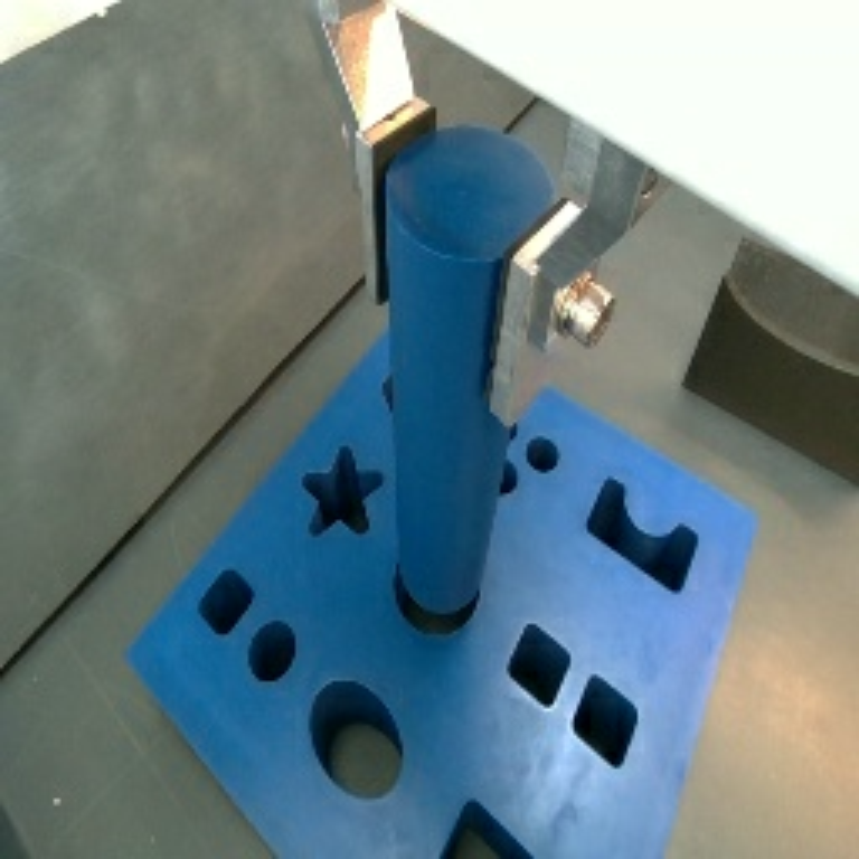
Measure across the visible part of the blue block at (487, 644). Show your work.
True span ≈ 24.2 cm
Endpoints: (203, 561), (702, 707)
Span in pixels = √((702 − 203)² + (707 − 561)²) = 520 px
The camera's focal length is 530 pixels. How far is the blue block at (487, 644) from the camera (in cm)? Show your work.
Distance = focal length × true span ÷ span in pixels = 530 × 24.2 ÷ 520 = 24.7 cm
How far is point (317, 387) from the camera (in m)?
0.401
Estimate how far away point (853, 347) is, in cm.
37.6
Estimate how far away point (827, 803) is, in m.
0.248
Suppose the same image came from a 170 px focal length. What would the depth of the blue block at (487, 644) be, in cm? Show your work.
Distance = focal length × true span ÷ span in pixels = 170 × 24.2 ÷ 520 = 7.9 cm
